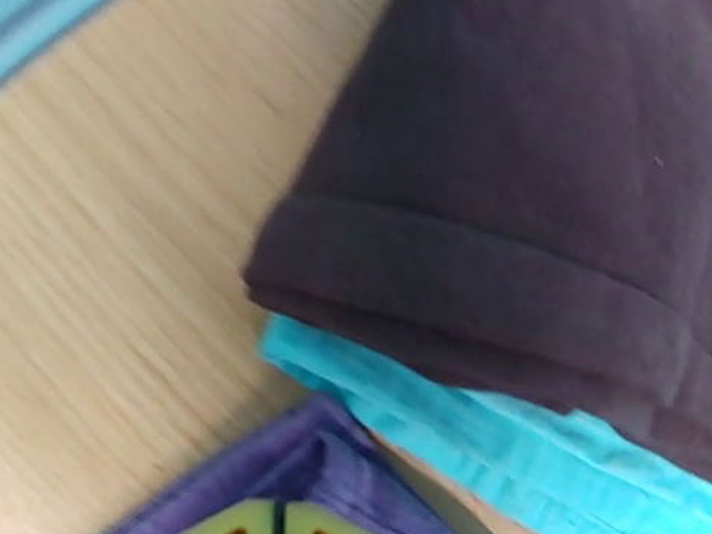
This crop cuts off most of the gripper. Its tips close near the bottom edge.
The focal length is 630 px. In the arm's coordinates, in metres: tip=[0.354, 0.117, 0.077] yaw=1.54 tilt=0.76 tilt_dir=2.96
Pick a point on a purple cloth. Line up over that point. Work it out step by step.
Purple cloth: pixel (314, 456)
Where the gripper would land: (254, 479)
Error right in the picture ~ 0.016 m
Error up in the picture ~ 0.006 m
Picture right, in the arm's axes = (cos(yaw), sin(yaw)) = (cos(1.54), sin(1.54)) = (0.031, 1.000)
Picture up, in the arm's axes = (-sin(yaw), cos(yaw)) = (-1.000, 0.031)
Move = error right * picture right + error up * picture up = 0.016 * (0.031, 1.000) + 0.006 * (-1.000, 0.031) = (-0.006, 0.016) m
Goal = tip + move = (0.354, 0.117) + (-0.006, 0.016) = (0.348, 0.133) m
Distance to move = sqrt((-0.006)**2 + 0.016**2) = 0.017 m
Lined up before moving (within 0.02 m)? 0.017 < 0.02, so yes
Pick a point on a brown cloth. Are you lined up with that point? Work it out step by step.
Brown cloth: pixel (602, 185)
Where the gripper would land: (254, 479)
Error right in the picture ~ 0.072 m
Error up in the picture ~ 0.066 m
Picture right, in the arm's axes = (cos(yaw), sin(yaw)) = (cos(1.54), sin(1.54)) = (0.031, 1.000)
Picture up, in the arm's axes = (-sin(yaw), cos(yaw)) = (-1.000, 0.031)
Move = error right * picture right + error up * picture up = 0.072 * (0.031, 1.000) + 0.066 * (-1.000, 0.031) = (-0.064, 0.074) m
Goal = tip + move = (0.354, 0.117) + (-0.064, 0.074) = (0.290, 0.191) m
Distance to move = sqrt((-0.064)**2 + 0.074**2) = 0.098 m
Lined up (within 0.02 m)? 0.098 >= 0.02, so no
